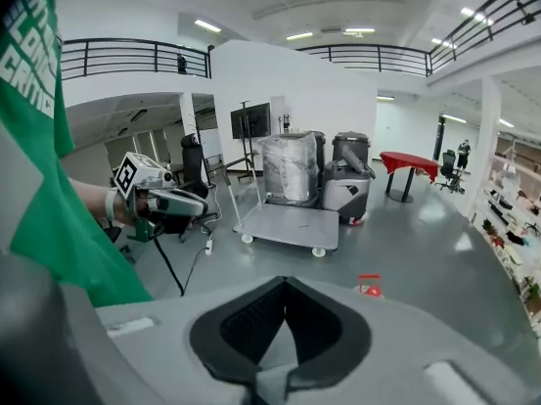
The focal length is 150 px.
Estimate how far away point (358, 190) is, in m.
1.54
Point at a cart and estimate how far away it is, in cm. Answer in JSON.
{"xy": [311, 228], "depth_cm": 150.2}
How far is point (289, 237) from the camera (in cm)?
140.3
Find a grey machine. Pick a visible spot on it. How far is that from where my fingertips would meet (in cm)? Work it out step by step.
Where the fingertips would meet: pixel (277, 274), depth ≈ 10.7 cm
Grey machine: pixel (348, 176), depth ≈ 152.9 cm
Forward = object depth − fingertip depth = 152.9 − 10.7 = 142.2 cm
Right of the fingertips ≈ 68.4 cm
Down from the fingertips ≈ -36.0 cm
Total distance = √(forward² + right² + down²) = √(142.2² + 68.4² + (-36.0)²) = 161.8 cm
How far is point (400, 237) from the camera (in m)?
1.52
